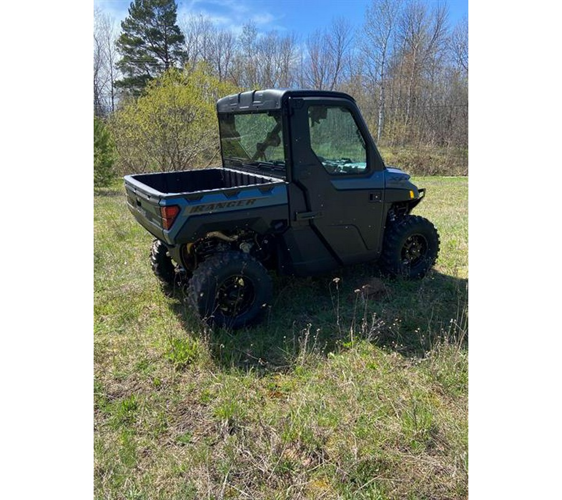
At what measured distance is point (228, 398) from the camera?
2.89 meters

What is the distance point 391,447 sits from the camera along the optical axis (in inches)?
96.1

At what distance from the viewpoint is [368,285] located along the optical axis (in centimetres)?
454

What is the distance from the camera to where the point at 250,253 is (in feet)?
13.7

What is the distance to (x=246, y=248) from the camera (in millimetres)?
4137

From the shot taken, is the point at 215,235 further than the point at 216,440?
Yes

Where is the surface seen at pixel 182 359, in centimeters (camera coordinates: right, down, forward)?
(-73, 81, 341)

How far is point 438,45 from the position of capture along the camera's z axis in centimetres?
1666

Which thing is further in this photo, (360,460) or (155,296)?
(155,296)

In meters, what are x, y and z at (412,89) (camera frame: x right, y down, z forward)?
(5.80, -7.09, 20.30)

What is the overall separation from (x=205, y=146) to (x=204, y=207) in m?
10.2

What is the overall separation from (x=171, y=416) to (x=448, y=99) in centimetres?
2001

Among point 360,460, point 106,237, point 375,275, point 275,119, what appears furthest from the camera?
point 106,237

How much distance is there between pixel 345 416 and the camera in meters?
2.69

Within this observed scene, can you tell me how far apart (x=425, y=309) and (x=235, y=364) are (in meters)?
1.84

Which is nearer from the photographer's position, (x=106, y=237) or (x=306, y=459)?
(x=306, y=459)

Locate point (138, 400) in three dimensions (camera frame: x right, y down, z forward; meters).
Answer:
(-0.92, 0.97, 2.96)

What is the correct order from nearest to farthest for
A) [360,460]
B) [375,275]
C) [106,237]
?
[360,460] < [375,275] < [106,237]

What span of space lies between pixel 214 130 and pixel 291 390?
1111 centimetres

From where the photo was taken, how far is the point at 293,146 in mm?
3889

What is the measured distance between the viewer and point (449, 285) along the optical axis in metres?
4.73

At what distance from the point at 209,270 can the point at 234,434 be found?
1.41m

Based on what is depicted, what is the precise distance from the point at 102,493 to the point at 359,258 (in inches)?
118
